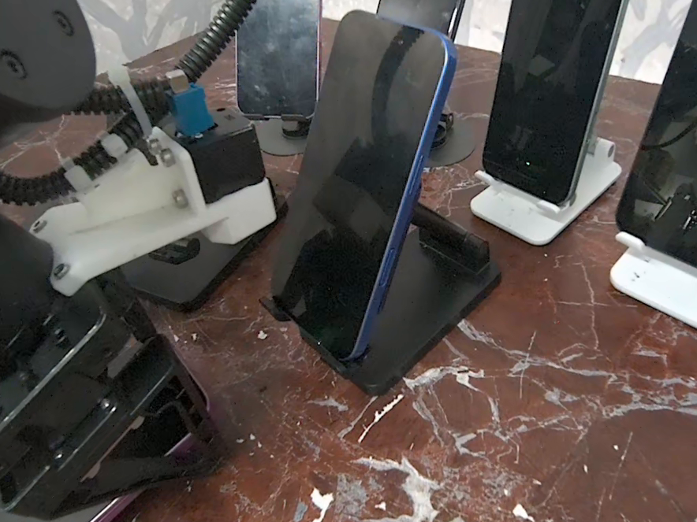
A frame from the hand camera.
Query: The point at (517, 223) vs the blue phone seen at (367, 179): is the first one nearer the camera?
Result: no
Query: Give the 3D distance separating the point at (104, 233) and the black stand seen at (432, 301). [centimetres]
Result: 17.9 centimetres or so.
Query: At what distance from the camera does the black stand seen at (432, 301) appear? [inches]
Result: Depth: 12.5 inches.
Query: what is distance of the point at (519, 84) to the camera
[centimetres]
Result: Roughly 33.0 centimetres.
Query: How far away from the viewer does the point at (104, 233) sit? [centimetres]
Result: Around 21.8 centimetres.
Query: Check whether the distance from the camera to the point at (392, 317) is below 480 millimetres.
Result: yes
